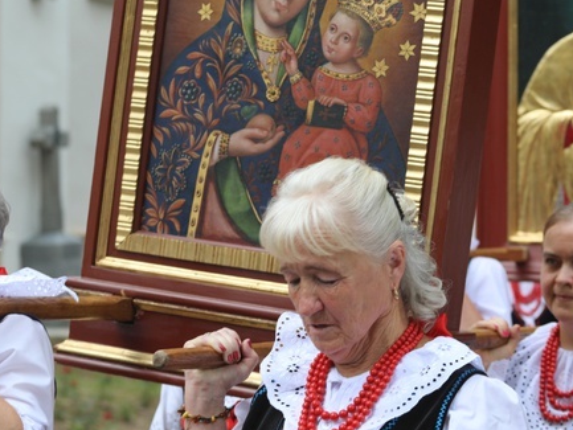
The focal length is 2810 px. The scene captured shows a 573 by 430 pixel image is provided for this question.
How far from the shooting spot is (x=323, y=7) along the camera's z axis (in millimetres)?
6249

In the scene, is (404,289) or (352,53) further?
(352,53)

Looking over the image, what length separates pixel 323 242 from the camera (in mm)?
4860

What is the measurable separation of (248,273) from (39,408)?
771 millimetres

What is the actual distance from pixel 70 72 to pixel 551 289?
2066 centimetres

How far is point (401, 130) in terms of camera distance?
5.98m

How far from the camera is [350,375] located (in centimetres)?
512

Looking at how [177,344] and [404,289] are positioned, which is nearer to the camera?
[404,289]

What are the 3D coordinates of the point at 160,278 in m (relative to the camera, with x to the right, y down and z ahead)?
(-0.29, 0.15, 6.44)

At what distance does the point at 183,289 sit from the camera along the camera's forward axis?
6364 mm

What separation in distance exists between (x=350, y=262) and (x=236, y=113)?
154cm

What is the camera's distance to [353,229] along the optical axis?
16.0 feet

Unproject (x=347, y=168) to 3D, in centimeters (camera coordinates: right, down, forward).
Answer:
(11, -8, 501)

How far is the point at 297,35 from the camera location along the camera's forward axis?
247 inches

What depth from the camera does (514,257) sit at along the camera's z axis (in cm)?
1004

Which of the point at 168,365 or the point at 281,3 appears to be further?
the point at 281,3

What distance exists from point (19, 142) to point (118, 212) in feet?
63.8

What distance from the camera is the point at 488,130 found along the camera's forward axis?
1052cm

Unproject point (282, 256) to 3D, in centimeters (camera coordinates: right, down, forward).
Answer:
(-1, 7, 494)

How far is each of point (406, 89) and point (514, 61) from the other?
14.7ft

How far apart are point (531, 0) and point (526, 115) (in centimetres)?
43
